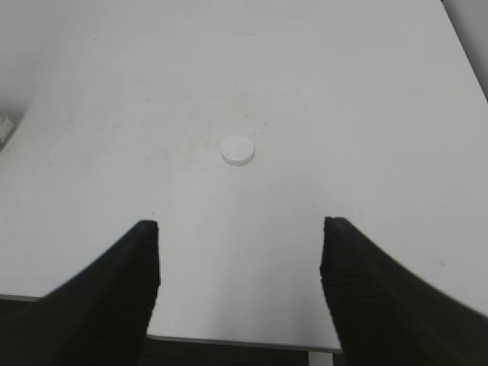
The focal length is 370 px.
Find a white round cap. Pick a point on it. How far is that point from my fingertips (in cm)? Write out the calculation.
Where the fingertips would meet: at (242, 247), depth ≈ 12.1 cm
White round cap: at (238, 149), depth ≈ 43.8 cm
Ahead = object depth - fingertip depth = 43.8 - 12.1 = 31.7 cm
Right of the fingertips ≈ -0.8 cm
Down from the fingertips ≈ -4.9 cm
Total distance = sqrt(ahead^2 + right^2 + down^2) = sqrt(31.7^2 + (-0.8)^2 + (-4.9)^2) = 32.1 cm
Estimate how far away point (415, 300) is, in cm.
7.5
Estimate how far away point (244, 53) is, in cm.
55.0
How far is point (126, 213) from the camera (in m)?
0.385
